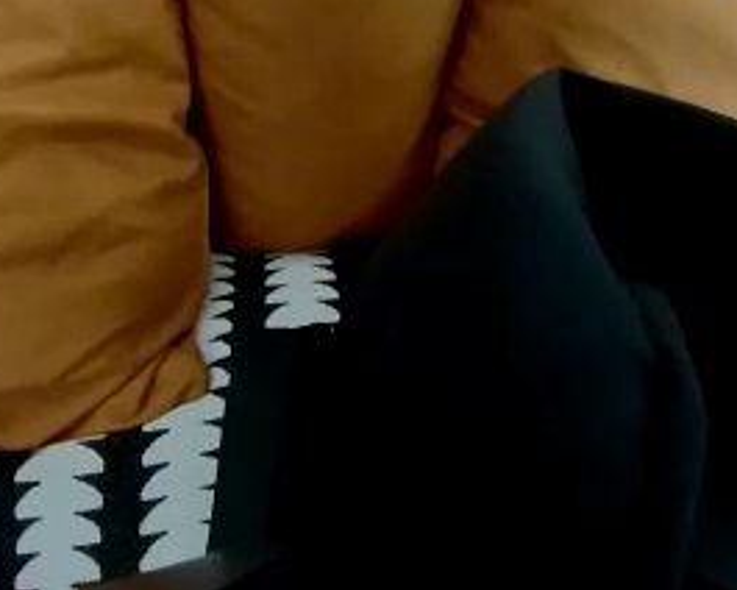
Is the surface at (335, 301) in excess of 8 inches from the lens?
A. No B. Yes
B.
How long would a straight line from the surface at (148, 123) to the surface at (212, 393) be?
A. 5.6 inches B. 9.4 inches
A.
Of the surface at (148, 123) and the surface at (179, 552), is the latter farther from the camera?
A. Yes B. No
B.
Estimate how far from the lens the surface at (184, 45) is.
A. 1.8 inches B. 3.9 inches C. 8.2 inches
C.
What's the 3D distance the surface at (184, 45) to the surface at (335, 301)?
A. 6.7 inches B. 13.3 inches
A.
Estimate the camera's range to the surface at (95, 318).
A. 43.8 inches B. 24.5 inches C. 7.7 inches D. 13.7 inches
C.
